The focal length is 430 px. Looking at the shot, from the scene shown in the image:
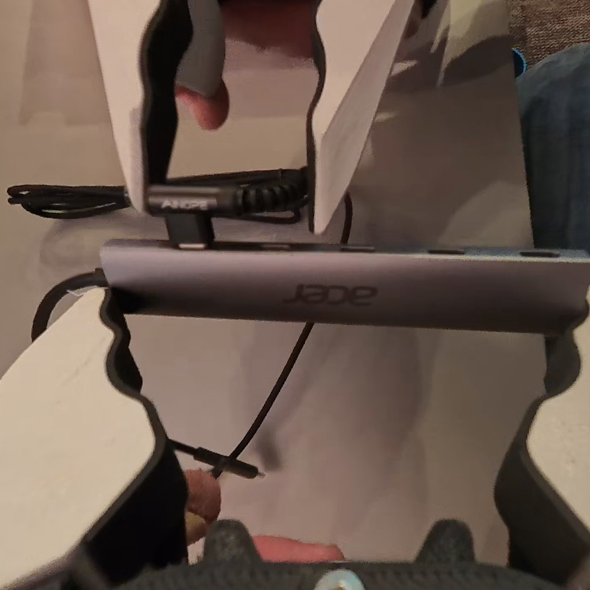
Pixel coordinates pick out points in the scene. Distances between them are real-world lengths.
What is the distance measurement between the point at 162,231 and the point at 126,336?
18.7 cm

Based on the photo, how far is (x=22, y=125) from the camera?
0.331 meters

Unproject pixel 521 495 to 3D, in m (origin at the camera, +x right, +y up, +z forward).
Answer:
(0.036, -0.032, 0.063)

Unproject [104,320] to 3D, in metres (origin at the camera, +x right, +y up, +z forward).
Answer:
(-0.045, -0.006, 0.107)

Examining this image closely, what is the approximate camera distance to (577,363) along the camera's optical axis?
0.268 feet

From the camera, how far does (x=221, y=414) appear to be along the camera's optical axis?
262 millimetres

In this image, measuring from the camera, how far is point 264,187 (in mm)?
104

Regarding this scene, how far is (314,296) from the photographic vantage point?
10.9 centimetres

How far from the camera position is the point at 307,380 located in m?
0.254

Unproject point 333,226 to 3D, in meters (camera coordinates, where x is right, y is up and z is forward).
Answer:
(0.026, 0.042, 0.267)

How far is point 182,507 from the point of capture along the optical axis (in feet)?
0.258

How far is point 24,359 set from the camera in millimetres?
96

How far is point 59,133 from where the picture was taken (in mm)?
323
